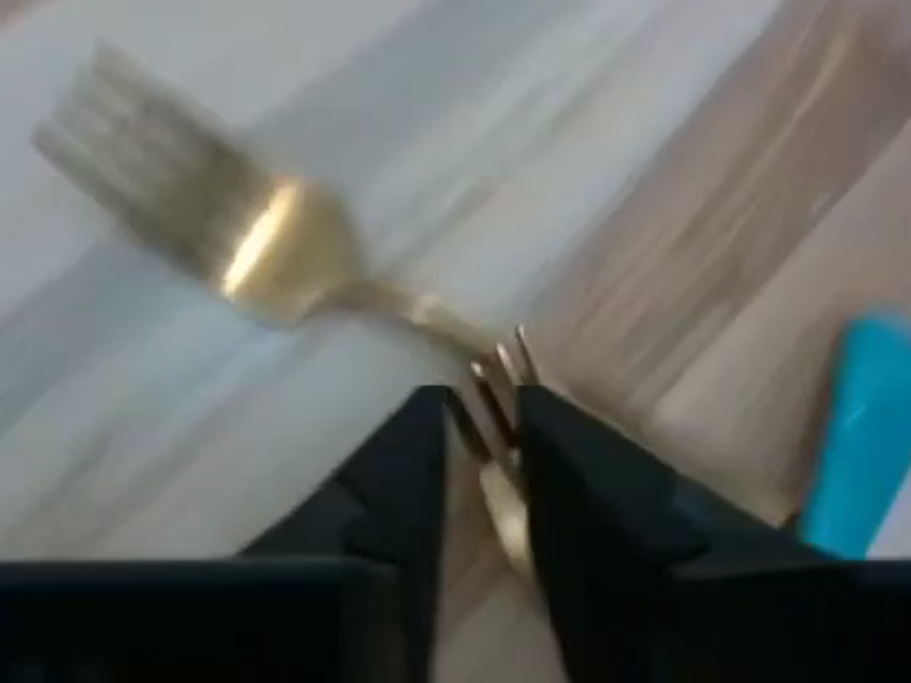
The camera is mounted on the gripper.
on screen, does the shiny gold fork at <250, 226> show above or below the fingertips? The shiny gold fork at <250, 226> appears above the fingertips in the camera image.
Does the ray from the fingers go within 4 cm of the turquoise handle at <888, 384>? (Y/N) N
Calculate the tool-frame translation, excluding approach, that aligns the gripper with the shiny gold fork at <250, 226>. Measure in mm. Go 39 mm left and 24 mm up.
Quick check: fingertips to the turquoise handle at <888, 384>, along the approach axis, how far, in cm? 2.3 cm more.
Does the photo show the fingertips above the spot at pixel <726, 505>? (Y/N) Y.
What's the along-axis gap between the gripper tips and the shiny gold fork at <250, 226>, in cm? About 2.5 cm.
